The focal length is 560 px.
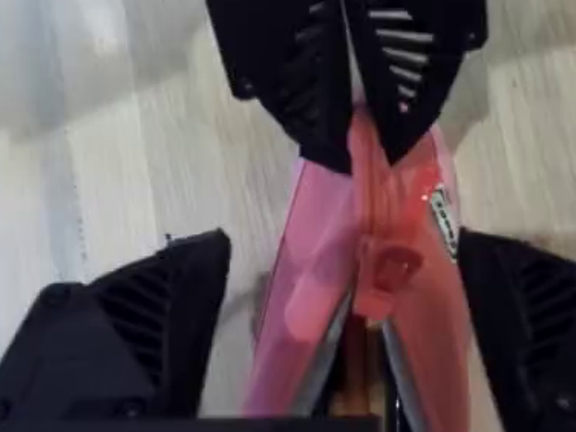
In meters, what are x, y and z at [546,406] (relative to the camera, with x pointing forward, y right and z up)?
(0.107, 0.051, -0.038)

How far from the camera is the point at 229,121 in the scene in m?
0.32

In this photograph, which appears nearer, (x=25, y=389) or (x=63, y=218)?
(x=25, y=389)

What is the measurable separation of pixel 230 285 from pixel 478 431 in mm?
151

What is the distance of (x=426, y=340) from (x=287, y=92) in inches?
4.16

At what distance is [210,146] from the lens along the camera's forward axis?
322 mm

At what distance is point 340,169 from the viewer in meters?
0.22

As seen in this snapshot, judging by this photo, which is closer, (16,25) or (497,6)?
(497,6)

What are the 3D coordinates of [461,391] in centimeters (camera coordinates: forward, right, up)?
(22.1, 7.0, -7.1)

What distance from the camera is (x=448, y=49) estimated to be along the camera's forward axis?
0.18 m

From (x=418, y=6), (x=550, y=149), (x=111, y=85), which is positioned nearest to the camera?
(x=418, y=6)

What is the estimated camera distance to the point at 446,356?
217mm

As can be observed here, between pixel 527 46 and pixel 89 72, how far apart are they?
0.816 ft

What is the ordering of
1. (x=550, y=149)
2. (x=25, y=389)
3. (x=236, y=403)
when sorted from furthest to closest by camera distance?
(x=236, y=403) → (x=550, y=149) → (x=25, y=389)

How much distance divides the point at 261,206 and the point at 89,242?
0.11 m

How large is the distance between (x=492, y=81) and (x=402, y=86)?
10.7 cm

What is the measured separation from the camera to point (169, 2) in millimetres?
332

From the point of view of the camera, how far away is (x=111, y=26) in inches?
13.41

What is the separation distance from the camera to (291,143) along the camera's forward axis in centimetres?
30.9

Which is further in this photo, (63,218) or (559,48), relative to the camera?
(63,218)

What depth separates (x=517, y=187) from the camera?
0.911 ft

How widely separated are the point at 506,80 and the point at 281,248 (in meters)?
0.14

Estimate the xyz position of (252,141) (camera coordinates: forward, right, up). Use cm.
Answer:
(31.6, -2.0, 4.1)
